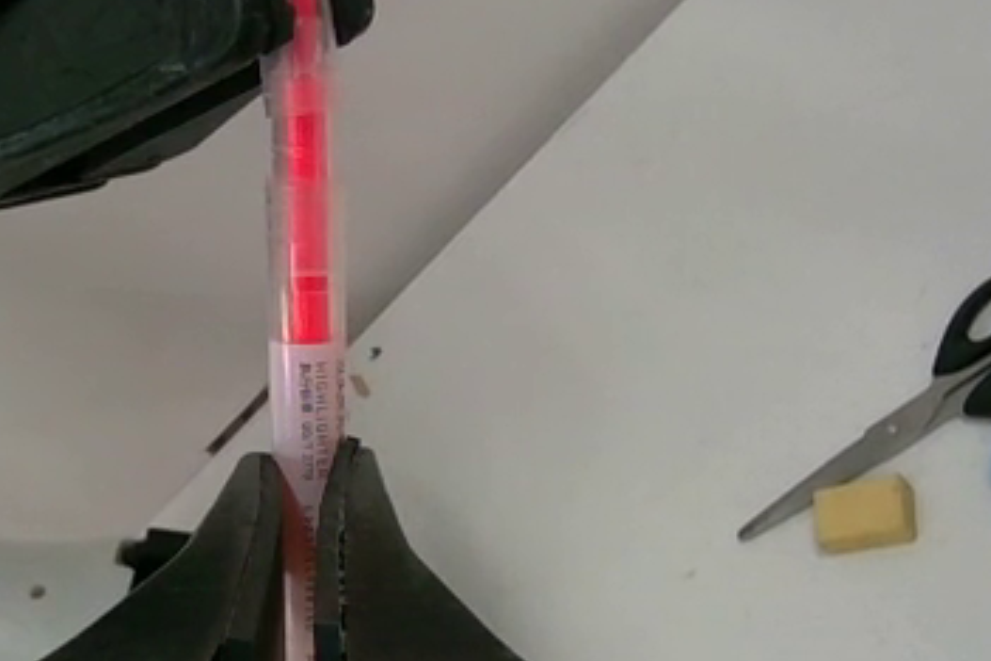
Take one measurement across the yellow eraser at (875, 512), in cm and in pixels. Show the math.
Real size: about 3.4 cm
Endpoints: (814, 523), (912, 507)
Size in pixels = sqrt((912 - 814)^2 + (523 - 507)^2) = 99 px
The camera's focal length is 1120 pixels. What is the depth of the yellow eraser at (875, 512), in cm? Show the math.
Depth = focal length * real size / size in pixels = 1120 * 3.4 / 99 = 38.5 cm
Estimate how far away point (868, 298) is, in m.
0.460
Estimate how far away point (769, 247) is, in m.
0.518
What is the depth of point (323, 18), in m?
0.136
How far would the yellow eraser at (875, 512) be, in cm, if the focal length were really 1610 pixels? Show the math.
Depth = focal length * real size / size in pixels = 1610 * 3.4 / 99 = 55.3 cm
